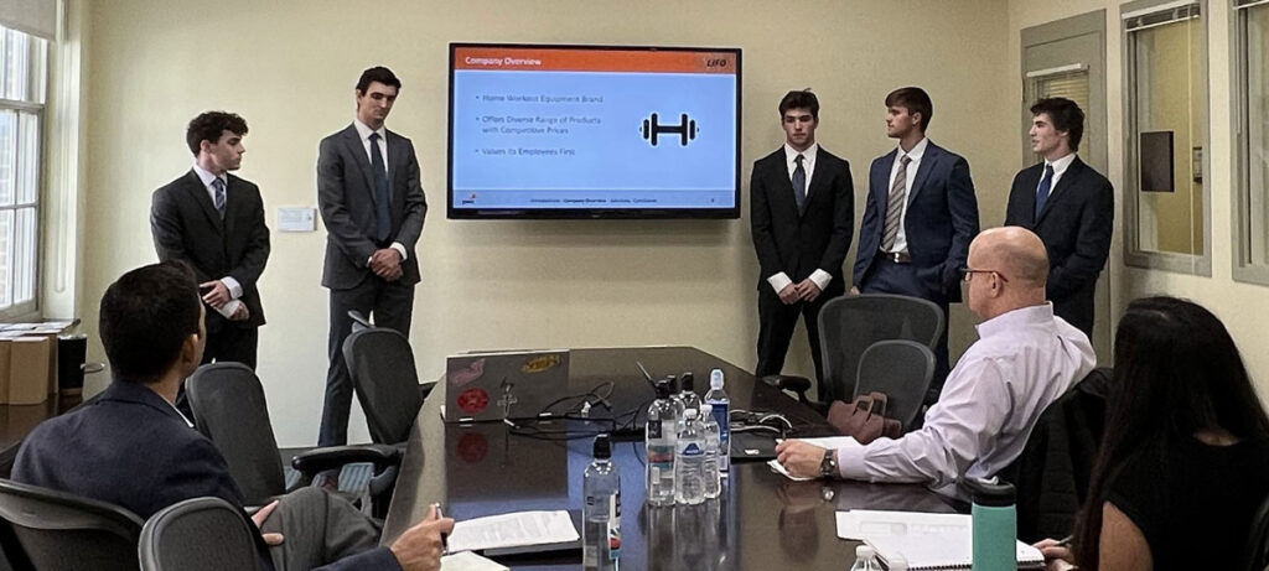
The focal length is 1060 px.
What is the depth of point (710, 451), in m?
2.102
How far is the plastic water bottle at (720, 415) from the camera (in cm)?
241.0
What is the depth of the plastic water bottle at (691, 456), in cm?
205.3
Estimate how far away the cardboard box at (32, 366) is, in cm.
351.4
